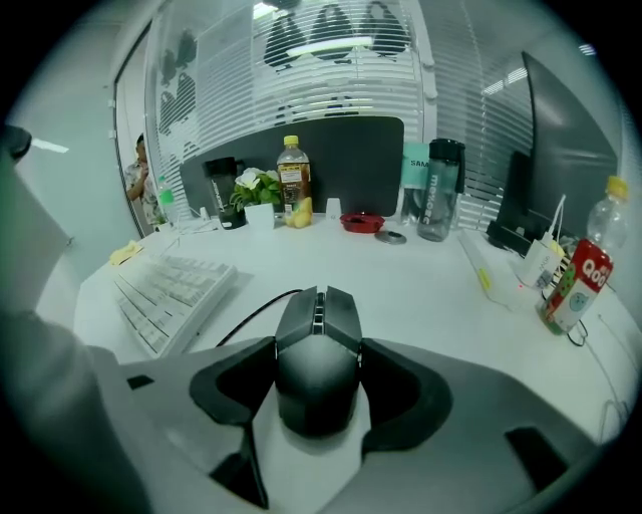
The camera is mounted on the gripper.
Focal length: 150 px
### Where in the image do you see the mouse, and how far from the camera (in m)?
(319, 351), 0.072m

